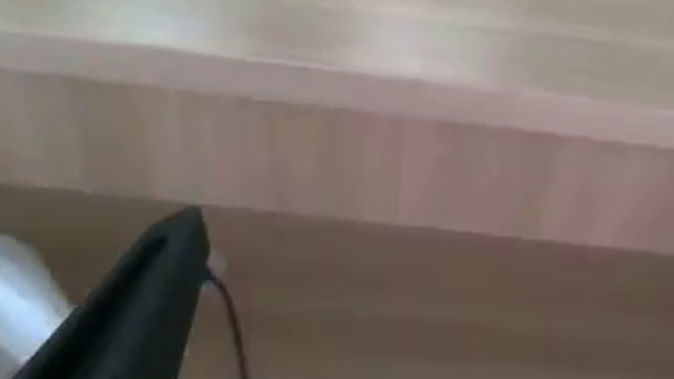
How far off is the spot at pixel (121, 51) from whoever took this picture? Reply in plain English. Seen from the camera, the spot at pixel (121, 51) lies at a depth of 38.3 centimeters.
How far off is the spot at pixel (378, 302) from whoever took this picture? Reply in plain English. Seen from the camera, the spot at pixel (378, 302) lies at a depth of 60.4 centimeters.
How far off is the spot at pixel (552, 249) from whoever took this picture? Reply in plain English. Seen from the camera, the spot at pixel (552, 249) lies at a depth of 67.2 centimeters.
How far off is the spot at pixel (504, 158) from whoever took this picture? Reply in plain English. Seen from the camera, the spot at pixel (504, 158) lies at a depth of 62.5 centimeters.
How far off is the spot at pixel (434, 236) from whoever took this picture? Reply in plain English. Seen from the camera, the spot at pixel (434, 236) lies at a depth of 67.3 centimeters.
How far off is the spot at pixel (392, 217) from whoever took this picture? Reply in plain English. Seen from the camera, the spot at pixel (392, 217) lies at a depth of 68.2 centimeters.
